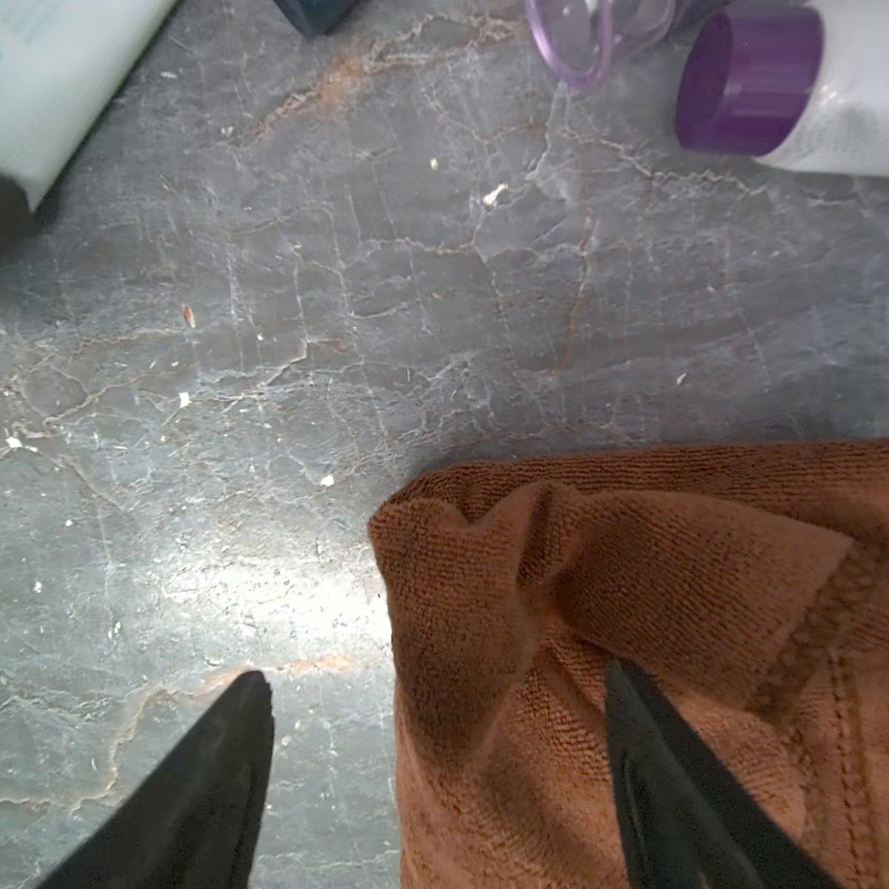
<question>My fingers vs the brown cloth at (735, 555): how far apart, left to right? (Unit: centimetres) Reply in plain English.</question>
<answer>Measured left/right from the fingertips, the brown cloth at (735, 555) sits 6.5cm to the right.</answer>
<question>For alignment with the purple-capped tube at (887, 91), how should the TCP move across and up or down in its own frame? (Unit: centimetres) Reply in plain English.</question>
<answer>To line the gripper up with the purple-capped tube at (887, 91) in its own frame, it should move 9.6cm to the right and 10.2cm up.</answer>
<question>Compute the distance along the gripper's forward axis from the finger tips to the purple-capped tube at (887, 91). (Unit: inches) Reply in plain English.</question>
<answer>Depth-wise, along the approach, the purple-capped tube at (887, 91) lies in front of the fingers by 2.5in.</answer>
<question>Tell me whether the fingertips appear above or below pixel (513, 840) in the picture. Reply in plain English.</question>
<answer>In the picture, the fingertips are above pixel (513, 840).</answer>
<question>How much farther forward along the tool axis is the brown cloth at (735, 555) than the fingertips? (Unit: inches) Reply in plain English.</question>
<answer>To be level with the brown cloth at (735, 555), the gripper must still advance 1.0in.</answer>
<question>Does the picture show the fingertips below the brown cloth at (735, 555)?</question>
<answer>Yes.</answer>
